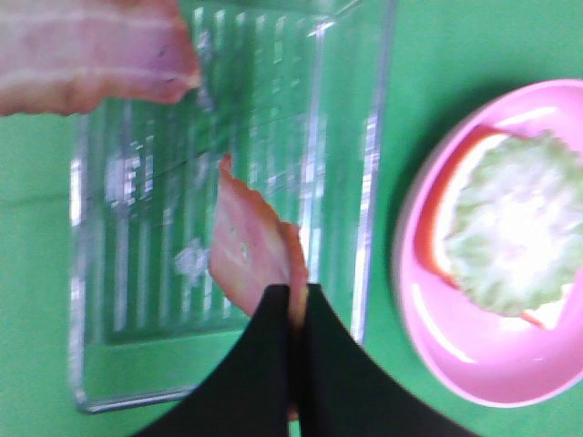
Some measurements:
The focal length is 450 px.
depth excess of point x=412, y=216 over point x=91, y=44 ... 3.4 in
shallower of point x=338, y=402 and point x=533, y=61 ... Point x=338, y=402
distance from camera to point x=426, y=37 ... 10.7 in
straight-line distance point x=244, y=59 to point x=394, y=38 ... 3.6 in
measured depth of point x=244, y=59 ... 9.3 in
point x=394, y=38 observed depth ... 10.4 in
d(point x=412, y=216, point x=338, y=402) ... 7.8 in
